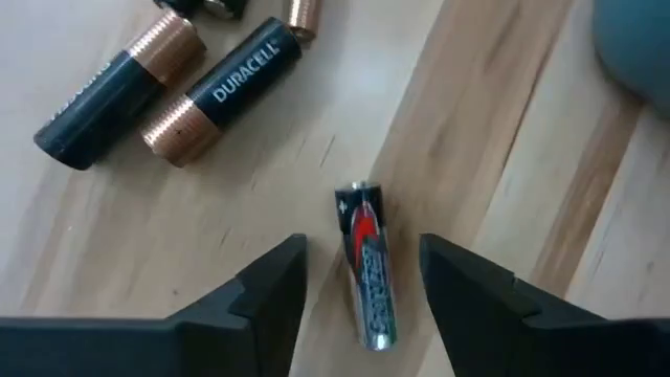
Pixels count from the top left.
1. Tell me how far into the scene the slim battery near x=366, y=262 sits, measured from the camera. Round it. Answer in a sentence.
The camera sees the slim battery near x=366, y=262 at a depth of 9 centimeters.
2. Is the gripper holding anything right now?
No, its fingers are open and don't appear to be gripping anything.
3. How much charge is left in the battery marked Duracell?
Can't tell from the photo.
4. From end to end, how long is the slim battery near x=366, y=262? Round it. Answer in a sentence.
The longest visible dimension of the slim battery near x=366, y=262 is 4 centimeters.
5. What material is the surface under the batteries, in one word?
Wood
